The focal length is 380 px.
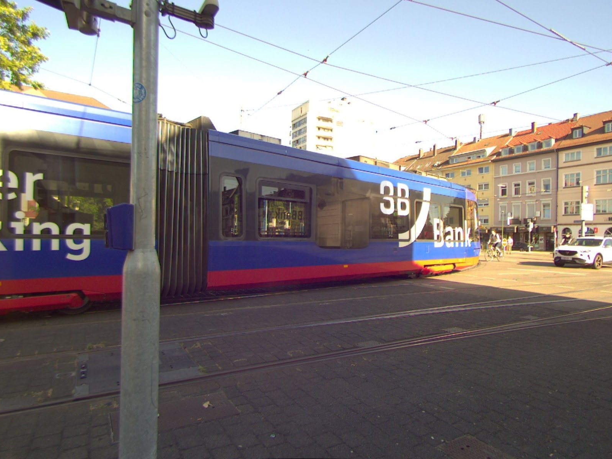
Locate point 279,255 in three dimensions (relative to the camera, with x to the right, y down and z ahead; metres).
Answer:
(-0.59, 0.55, 8.20)

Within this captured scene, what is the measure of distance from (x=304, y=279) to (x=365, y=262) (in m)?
2.20

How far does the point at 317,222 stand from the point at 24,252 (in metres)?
5.66

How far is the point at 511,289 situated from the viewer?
947 centimetres

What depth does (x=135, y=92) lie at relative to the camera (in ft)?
5.20

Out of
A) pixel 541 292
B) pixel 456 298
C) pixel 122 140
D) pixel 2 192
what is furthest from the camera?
pixel 541 292

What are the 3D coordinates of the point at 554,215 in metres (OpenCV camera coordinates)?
(36.17, -1.94, 54.95)

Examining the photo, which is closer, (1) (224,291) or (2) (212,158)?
(2) (212,158)

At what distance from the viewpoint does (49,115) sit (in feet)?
18.7

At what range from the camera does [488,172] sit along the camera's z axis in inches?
2526

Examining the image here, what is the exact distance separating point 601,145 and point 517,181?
11524 mm

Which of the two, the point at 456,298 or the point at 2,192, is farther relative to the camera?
the point at 456,298

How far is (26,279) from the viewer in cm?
549

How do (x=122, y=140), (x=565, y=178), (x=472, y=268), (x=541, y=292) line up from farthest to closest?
(x=565, y=178)
(x=472, y=268)
(x=541, y=292)
(x=122, y=140)

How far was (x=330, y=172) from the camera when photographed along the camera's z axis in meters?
9.31

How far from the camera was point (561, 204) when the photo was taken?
54.4 metres

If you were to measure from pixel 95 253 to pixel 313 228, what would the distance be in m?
4.72

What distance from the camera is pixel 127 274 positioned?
6285mm

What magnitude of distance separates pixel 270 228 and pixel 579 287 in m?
8.49

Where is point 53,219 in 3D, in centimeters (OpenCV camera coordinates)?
(-380, -14, 567)

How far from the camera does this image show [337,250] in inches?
372

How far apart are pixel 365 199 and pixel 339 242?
192 inches

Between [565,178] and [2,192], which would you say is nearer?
[2,192]
